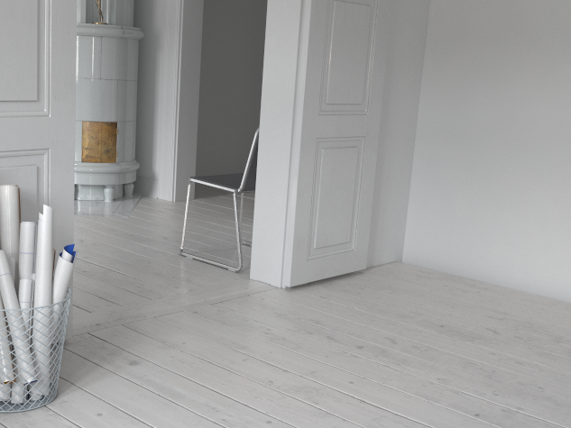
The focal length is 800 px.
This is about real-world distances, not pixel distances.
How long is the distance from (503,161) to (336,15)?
1275 millimetres

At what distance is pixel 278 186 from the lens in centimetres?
404

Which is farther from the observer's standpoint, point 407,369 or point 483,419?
point 407,369

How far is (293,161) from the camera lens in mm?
3985

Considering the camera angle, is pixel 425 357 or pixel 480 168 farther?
pixel 480 168

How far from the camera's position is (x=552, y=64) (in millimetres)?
4264

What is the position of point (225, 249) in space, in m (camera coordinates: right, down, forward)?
(-0.37, 0.22, 4.89)

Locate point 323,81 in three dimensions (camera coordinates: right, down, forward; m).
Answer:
(0.18, -0.65, 3.98)

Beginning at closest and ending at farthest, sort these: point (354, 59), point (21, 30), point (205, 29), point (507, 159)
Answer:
1. point (21, 30)
2. point (354, 59)
3. point (507, 159)
4. point (205, 29)

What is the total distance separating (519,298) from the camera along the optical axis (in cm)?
425

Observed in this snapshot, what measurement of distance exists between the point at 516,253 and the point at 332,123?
50.7 inches

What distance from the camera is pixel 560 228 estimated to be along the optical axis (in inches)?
170

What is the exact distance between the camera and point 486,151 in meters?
4.54

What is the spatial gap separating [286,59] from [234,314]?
128 centimetres

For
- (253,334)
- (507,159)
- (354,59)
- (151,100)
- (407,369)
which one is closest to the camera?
(407,369)

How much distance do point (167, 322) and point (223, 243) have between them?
1.64 m

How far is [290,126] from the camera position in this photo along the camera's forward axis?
396cm

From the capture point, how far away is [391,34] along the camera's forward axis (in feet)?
14.6

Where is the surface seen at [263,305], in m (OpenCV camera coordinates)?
(-0.10, 0.44, 3.77)

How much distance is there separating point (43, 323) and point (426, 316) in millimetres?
1932

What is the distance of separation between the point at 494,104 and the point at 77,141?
3123 mm

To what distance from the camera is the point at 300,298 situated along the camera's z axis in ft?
12.9

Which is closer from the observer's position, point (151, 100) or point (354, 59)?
point (354, 59)
